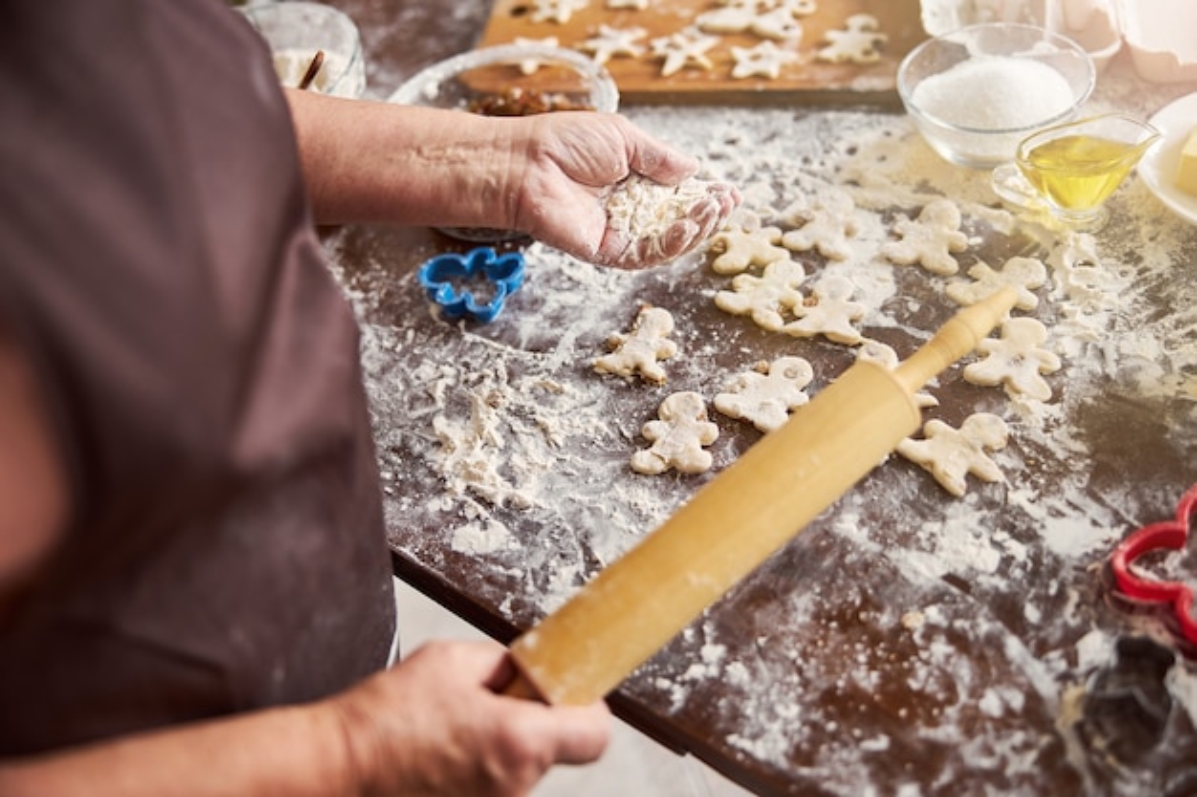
What's farther from the viewpoint: the small glass bowl of oil at (1075, 167) or the glass bowl at (511, 94)? The glass bowl.
What's the distance to the wooden rolling pin at (735, 522) from the camera position? Approx. 86 cm.
What depth would a depth sensor at the camera report for the gingerbread man dough shape at (958, 450)? Approx. 98 cm.
what is distance of the glass bowl of sugar at (993, 88) to the camera Approx. 116 cm.
In three-dimensional space, how far apart are the glass bowl at (511, 94) and the gingerbread man dough shape at (958, 450)? Approx. 47 cm.
Let me know the depth of the spot at pixel (937, 75). Approx. 120 cm.
